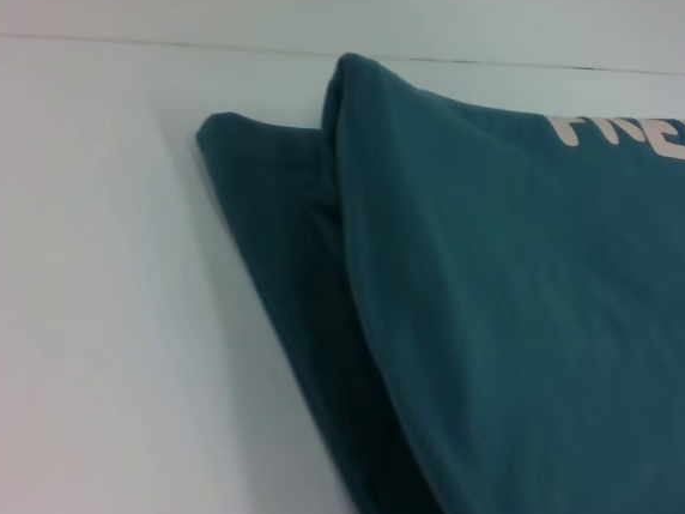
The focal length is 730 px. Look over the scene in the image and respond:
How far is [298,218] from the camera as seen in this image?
29.0 centimetres

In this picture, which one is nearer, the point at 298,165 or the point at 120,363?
the point at 120,363

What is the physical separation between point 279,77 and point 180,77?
0.05 meters

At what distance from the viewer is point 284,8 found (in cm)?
40.7

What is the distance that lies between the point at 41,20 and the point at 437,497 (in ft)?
0.86

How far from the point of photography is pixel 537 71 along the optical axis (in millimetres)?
469

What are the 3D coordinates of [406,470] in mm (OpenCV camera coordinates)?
(20, 68, 232)

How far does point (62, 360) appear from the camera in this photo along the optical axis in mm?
219

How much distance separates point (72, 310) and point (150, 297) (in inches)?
1.00

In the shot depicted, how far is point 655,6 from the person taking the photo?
2.124 ft

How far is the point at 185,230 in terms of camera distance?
0.27 metres

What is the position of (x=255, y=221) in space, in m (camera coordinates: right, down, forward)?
(-0.034, -0.014, 0.282)

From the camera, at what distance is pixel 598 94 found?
1.569 feet

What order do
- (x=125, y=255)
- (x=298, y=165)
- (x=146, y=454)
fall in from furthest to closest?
(x=298, y=165) → (x=125, y=255) → (x=146, y=454)

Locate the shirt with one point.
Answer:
(525, 302)

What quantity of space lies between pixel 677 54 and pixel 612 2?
6.9cm

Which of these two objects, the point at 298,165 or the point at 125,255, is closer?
the point at 125,255

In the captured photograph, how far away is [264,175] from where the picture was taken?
0.30 m
